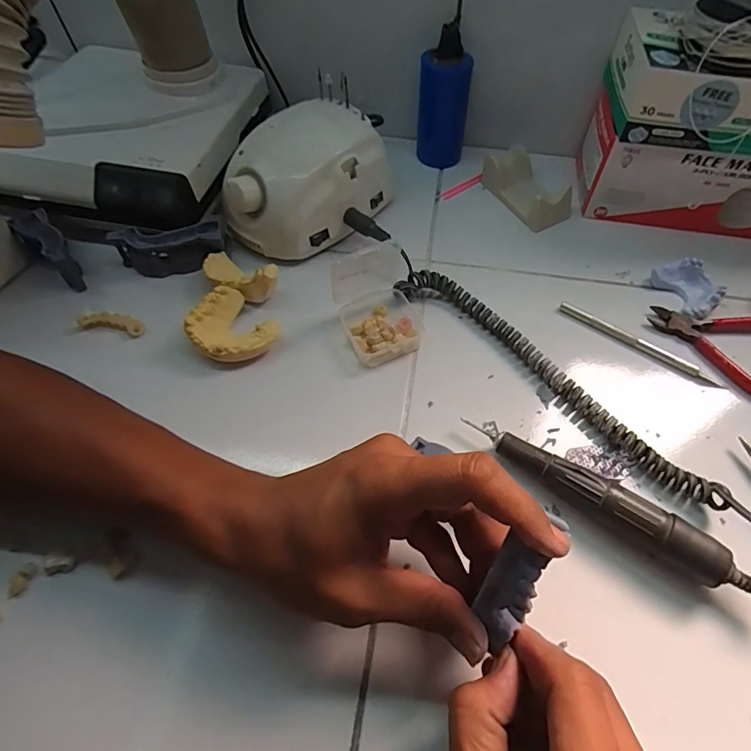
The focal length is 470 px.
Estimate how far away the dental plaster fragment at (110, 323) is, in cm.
36.6
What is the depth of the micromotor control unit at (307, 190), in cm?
41.9
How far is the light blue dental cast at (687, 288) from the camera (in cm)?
40.6
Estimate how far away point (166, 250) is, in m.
0.384
